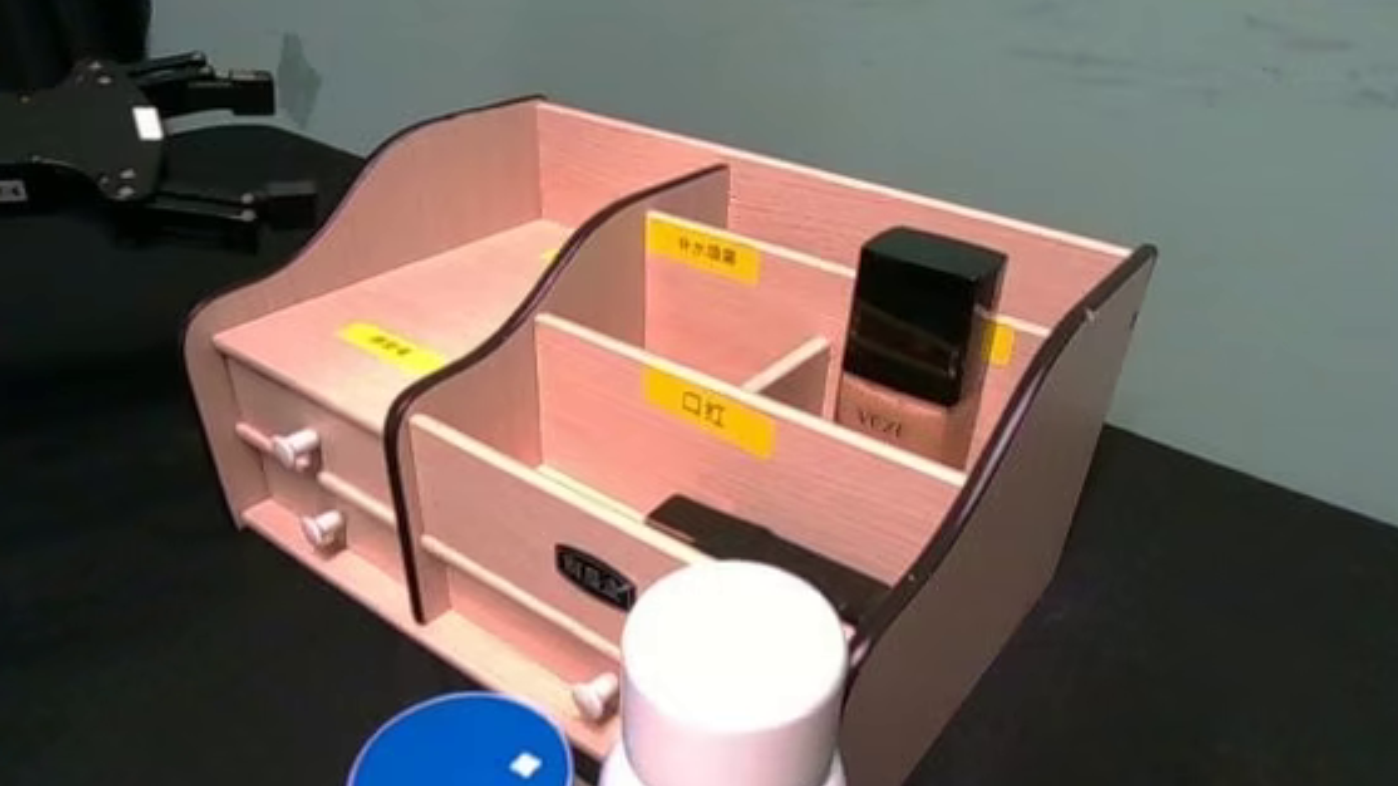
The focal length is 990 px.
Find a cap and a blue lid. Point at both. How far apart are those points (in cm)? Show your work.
Cap: at (736, 659), depth: about 15.0 cm
Blue lid: at (435, 767), depth: about 24.0 cm
Offset across the image: about 8.0 cm
Depth offset = 24.0 - 15.0 = 9.0 cm
Total distance = sqrt(offset across the image^2 + depth offset^2) = sqrt(8.0^2 + 9.0^2) = 12.0 cm
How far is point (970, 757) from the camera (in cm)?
31.8
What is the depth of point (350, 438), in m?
0.334
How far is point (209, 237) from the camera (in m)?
0.383
